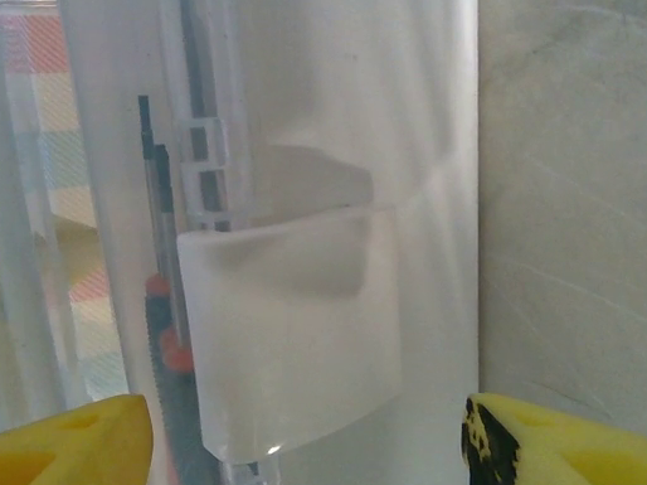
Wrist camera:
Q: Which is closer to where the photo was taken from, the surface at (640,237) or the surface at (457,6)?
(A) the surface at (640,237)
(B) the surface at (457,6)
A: (A) the surface at (640,237)
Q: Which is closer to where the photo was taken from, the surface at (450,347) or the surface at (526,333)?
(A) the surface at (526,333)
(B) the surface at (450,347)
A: (A) the surface at (526,333)
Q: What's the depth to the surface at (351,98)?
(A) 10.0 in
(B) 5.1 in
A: (B) 5.1 in
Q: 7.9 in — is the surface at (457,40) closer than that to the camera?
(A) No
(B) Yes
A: (B) Yes
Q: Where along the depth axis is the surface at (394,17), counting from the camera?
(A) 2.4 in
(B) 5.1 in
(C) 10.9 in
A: (B) 5.1 in
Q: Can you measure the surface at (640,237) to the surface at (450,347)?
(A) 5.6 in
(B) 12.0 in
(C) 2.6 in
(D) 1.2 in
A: (C) 2.6 in
